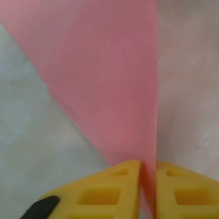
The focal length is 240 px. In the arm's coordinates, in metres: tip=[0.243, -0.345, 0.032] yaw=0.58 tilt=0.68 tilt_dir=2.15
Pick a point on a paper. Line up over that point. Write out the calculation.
Paper: pixel (95, 39)
Going straight down, the gripper lands at: (147, 166)
Offset right in the image ≈ -0.027 m
Offset up in the image ≈ 0.062 m
Image right, in the arm's axes = (cos(yaw), sin(yaw)) = (cos(0.58), sin(0.58)) = (0.836, 0.548)
Image up, in the arm's axes = (-sin(yaw), cos(yaw)) = (-0.548, 0.836)
Move = offset right × image right + offset up × image up = -0.027 × (0.836, 0.548) + 0.062 × (-0.548, 0.836) = (-0.057, 0.037) m
Target = tip + move = (0.243, -0.345) + (-0.057, 0.037) = (0.186, -0.308) m
Distance to move = √((-0.057)² + 0.037²) = 0.068 m
Lined up to begin with (within 0.02 m)? 0.068 ≥ 0.02, so no
